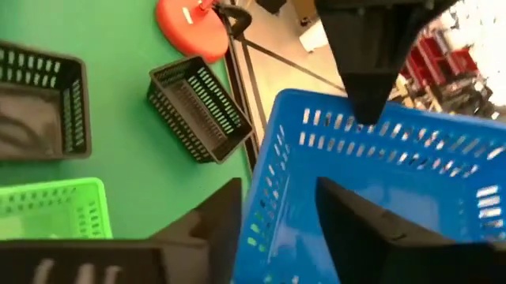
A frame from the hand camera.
Prompt: In this picture, how far from the camera is the black basket at [190, 99], in cm? A rough figure will do. Number only.
Response: 43

Prompt: If I wanted my jaws lined up with the black basket at [190, 99], how far would I slide sideways, in cm? A rough figure will do. Number only. Positive means right.
Response: -12

Prompt: What is the distance that the fingertips are from the blue basket at [419, 162], in cm? A rough figure will do. Number only.
Response: 12

